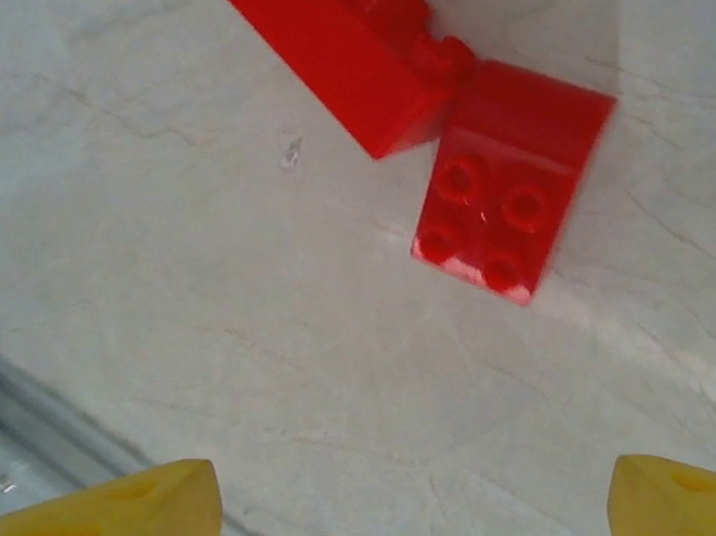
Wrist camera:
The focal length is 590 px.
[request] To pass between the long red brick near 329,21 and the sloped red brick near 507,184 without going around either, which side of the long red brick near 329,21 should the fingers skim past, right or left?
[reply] right
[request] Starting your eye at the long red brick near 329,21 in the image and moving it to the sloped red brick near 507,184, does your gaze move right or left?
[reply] right
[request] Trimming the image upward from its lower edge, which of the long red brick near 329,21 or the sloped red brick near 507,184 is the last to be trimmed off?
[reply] the long red brick
